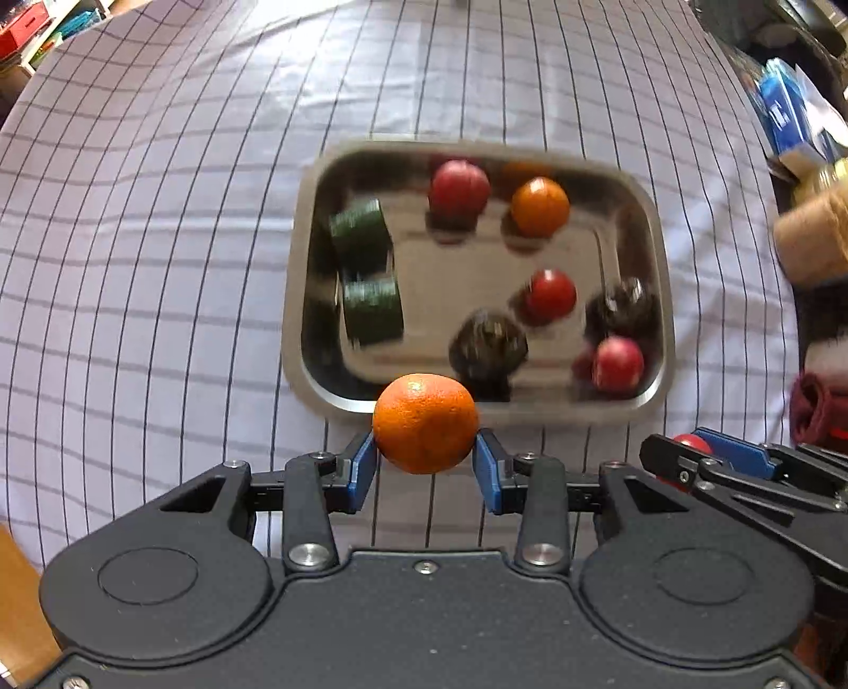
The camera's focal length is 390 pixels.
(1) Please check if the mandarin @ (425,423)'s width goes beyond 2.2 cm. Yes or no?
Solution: Yes
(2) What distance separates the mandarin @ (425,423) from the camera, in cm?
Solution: Roughly 13.9 cm
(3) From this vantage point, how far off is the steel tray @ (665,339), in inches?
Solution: Roughly 9.5 in
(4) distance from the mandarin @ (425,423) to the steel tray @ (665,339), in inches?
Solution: Roughly 7.8 in
